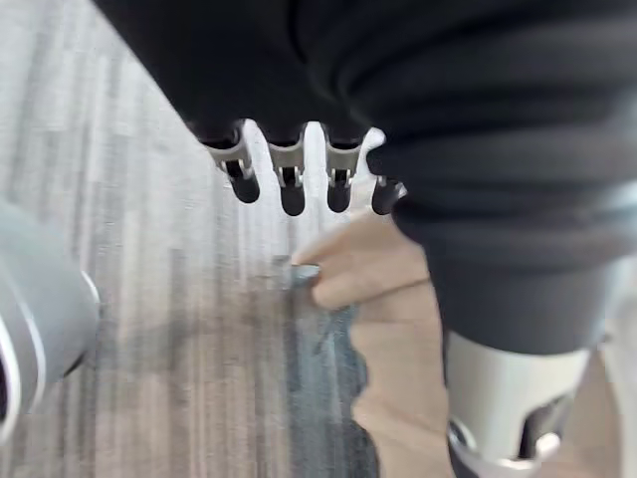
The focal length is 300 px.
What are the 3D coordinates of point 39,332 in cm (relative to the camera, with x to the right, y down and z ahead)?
(-19.2, 5.6, 20.0)

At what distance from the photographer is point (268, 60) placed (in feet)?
0.219

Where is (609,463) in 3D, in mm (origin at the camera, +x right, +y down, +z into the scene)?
(177, 136, 186)

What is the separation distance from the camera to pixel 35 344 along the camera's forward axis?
0.636ft

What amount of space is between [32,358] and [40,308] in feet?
0.124

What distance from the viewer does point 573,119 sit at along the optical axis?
0.136ft

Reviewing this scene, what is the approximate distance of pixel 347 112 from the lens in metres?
0.083

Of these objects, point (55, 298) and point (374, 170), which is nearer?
point (374, 170)

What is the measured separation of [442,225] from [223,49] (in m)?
0.059

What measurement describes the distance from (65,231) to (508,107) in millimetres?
540

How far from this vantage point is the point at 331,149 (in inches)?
5.21

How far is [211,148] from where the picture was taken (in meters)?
0.132

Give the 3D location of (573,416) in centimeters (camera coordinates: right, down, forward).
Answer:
(16.9, 11.6, 20.7)

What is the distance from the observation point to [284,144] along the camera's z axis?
135 millimetres

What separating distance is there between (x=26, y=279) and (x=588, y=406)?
15.32 inches

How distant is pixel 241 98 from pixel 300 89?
0.060 ft

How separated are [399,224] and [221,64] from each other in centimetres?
5.6

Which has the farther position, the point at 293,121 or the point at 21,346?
the point at 21,346

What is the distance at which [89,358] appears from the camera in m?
0.392

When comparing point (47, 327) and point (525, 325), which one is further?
point (47, 327)

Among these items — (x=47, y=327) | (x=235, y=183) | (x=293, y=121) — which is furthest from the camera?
(x=47, y=327)

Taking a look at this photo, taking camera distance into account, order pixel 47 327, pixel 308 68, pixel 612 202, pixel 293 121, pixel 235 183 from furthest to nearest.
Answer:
pixel 47 327 → pixel 235 183 → pixel 293 121 → pixel 308 68 → pixel 612 202

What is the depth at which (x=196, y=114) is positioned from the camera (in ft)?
0.312
